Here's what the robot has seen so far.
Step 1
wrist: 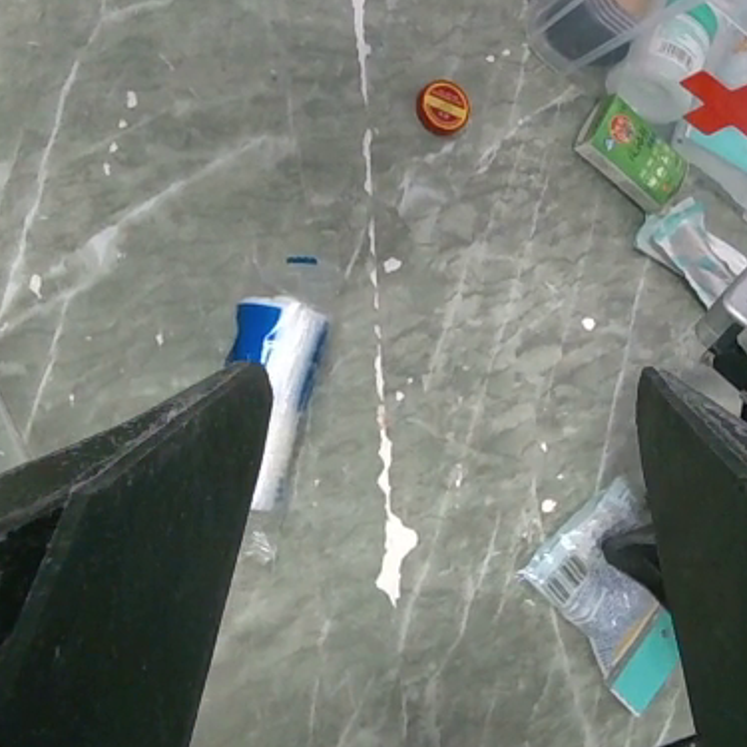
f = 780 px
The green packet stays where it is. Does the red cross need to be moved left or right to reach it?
left

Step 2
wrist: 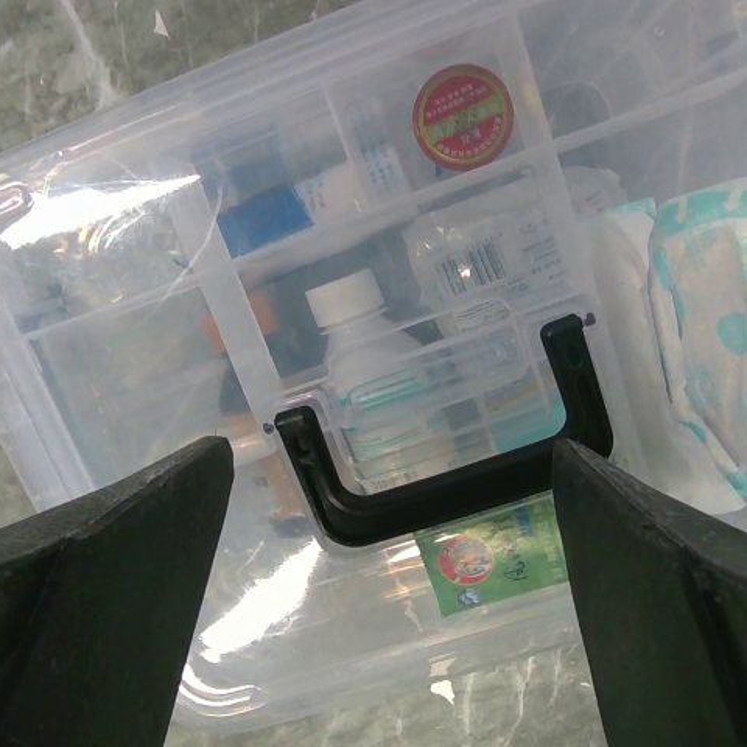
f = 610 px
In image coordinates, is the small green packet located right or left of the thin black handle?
right

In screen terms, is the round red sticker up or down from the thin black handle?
up

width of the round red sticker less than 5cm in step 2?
yep

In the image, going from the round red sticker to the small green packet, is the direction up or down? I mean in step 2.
down

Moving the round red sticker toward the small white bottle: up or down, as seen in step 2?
down

